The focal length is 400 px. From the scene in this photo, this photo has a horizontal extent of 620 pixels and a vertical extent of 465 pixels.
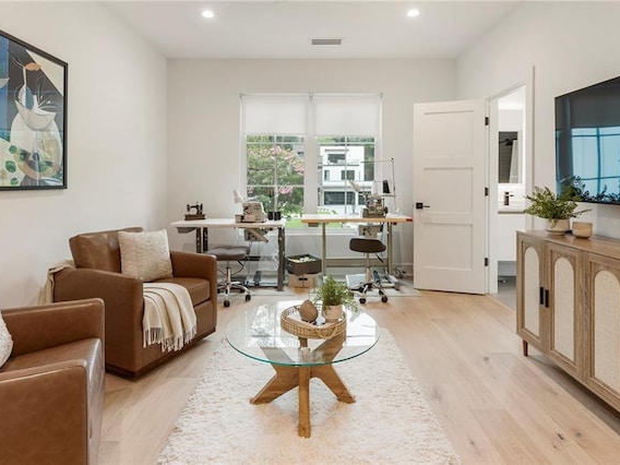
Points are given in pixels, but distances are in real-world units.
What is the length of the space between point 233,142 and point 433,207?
104 inches

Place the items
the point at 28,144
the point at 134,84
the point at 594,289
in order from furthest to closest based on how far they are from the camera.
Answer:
the point at 134,84 → the point at 28,144 → the point at 594,289

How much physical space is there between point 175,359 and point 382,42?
12.8 feet

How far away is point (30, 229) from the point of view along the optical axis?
8.66 feet

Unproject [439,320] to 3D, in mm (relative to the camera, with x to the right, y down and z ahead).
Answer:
(1136, 771, 3532)

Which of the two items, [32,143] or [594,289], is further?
[32,143]

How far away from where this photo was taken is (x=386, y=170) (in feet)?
17.3

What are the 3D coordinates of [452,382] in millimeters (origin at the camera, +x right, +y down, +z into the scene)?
(844, 889, 2384)

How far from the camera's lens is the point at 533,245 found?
2625 millimetres

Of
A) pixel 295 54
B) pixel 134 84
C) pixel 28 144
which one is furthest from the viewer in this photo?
pixel 295 54

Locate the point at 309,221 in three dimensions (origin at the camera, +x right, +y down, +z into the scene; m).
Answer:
(-0.01, -0.12, 4.34)

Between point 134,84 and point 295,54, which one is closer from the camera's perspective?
point 134,84

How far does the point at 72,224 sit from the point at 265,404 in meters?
2.13

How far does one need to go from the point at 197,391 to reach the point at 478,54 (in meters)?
4.45

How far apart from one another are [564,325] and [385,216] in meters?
2.35

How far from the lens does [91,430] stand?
4.60 ft

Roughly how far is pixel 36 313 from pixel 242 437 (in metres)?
1.10

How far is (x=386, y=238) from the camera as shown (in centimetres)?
507

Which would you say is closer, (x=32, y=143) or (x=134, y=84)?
(x=32, y=143)

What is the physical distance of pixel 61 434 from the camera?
125cm

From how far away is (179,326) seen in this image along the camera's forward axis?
2.55 metres

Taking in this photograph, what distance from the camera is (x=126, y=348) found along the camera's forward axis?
92.6 inches

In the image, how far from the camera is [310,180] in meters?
5.28
